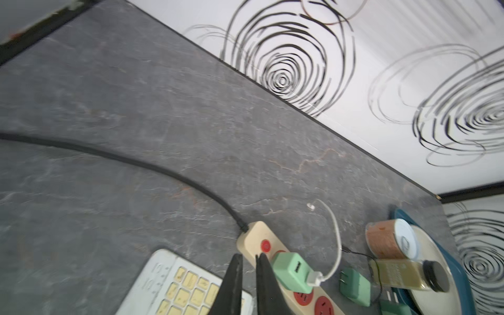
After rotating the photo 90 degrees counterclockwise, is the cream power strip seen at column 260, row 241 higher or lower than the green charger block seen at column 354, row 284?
lower
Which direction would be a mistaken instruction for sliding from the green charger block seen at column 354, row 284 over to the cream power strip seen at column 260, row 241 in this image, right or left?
right
